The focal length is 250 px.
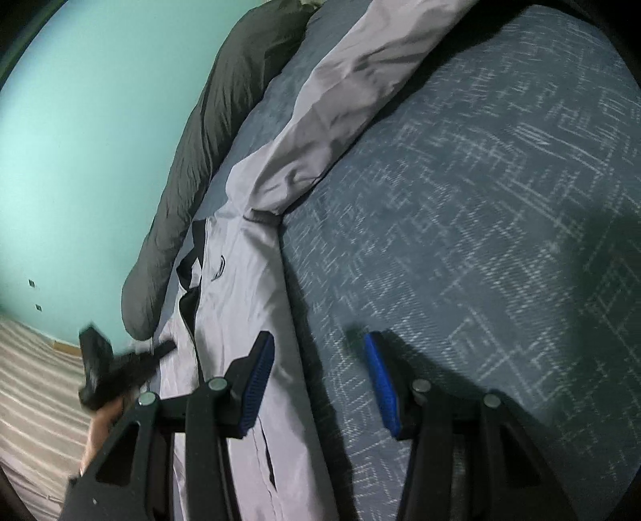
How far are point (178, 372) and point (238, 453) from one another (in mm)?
337

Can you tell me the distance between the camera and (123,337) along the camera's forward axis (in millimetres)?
1456

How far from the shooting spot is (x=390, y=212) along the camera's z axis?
0.148 metres

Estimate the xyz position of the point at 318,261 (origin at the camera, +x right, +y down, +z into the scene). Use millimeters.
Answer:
(0, -10, 200)

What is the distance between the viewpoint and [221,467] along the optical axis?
4.1cm

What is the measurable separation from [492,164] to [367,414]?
0.480 feet

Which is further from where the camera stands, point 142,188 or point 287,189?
point 142,188

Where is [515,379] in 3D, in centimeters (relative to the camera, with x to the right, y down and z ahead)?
(7.4, 4.0, 6.4)

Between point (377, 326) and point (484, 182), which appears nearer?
point (484, 182)

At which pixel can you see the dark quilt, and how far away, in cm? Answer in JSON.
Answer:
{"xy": [208, 140], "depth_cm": 71.5}

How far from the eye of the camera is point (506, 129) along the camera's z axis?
0.270ft

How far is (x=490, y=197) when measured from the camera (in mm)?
91

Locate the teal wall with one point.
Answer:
(80, 140)

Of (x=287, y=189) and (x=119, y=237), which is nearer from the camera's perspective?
(x=287, y=189)

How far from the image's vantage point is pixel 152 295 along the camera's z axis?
98.1 cm

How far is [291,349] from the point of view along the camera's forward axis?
17.1 centimetres

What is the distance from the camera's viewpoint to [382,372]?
87 millimetres

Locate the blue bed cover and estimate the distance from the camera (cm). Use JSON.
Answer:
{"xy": [481, 200], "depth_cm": 9.5}

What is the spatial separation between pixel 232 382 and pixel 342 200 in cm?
16.0

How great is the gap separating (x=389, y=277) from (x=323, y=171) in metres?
0.137
